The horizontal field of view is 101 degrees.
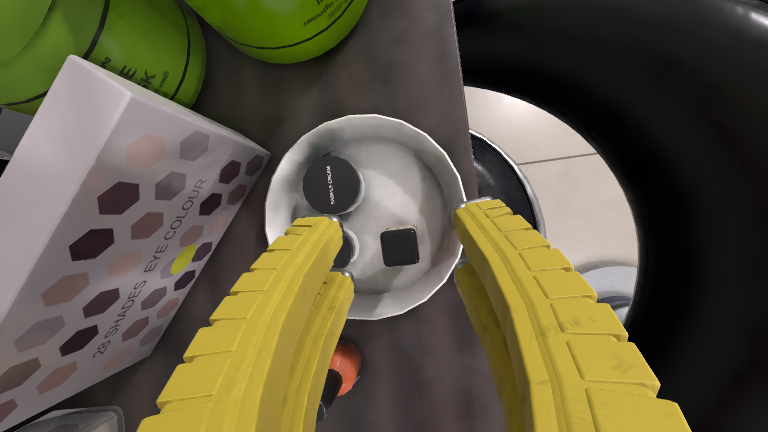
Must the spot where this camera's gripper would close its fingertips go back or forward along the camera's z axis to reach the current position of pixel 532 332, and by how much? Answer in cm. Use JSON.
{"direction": "back", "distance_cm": 7.3}

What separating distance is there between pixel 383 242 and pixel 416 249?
0.018m

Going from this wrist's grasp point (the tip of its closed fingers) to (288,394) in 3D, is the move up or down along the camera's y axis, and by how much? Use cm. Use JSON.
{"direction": "down", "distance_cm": 3.8}

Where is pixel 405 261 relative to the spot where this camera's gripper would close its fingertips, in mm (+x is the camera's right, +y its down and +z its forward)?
(4, 6, 23)

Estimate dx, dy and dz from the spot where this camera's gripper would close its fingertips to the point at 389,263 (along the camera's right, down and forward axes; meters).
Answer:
(-0.005, 0.008, 0.024)

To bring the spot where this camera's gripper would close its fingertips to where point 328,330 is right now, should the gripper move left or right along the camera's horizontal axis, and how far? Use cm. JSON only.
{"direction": "left", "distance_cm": 2.9}

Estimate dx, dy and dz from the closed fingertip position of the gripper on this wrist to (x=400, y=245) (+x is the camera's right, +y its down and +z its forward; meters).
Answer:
(0.001, -0.002, 0.023)

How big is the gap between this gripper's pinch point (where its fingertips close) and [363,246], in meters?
0.103

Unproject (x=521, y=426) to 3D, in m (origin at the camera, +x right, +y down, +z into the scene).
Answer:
(0.036, 0.055, 0.083)

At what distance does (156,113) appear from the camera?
0.146m

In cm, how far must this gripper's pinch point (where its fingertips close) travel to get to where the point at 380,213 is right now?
10.1

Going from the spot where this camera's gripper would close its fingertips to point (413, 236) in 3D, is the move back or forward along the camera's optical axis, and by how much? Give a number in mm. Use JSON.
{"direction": "forward", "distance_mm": 23}

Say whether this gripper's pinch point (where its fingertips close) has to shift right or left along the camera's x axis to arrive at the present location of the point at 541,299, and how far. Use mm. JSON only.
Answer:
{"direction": "right", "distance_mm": 32}

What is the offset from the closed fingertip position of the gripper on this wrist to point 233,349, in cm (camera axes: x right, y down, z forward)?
(-4.5, 1.5, -6.7)

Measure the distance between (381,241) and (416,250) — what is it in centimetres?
1.9

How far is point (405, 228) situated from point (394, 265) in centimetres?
2.1

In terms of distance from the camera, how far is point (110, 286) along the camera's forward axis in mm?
183

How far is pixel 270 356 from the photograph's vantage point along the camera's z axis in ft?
0.252

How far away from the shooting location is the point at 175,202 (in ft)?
0.626

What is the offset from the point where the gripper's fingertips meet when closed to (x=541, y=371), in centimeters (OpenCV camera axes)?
(2.4, 1.4, -8.1)
